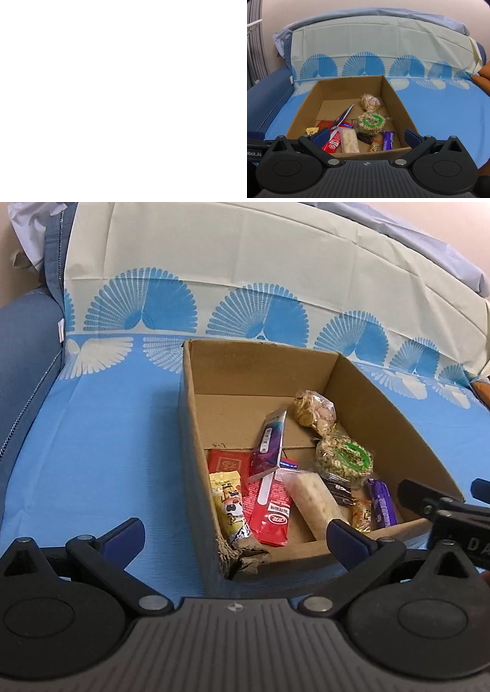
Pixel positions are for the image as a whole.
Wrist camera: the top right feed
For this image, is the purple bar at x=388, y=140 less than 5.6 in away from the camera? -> no
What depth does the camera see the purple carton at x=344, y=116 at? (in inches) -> 14.3 in
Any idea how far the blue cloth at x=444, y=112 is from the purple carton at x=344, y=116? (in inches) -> 17.1 in
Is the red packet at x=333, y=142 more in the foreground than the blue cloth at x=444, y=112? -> yes
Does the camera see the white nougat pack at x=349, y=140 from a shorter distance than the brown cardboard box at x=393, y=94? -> yes
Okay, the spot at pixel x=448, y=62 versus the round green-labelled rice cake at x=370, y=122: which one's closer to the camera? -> the round green-labelled rice cake at x=370, y=122
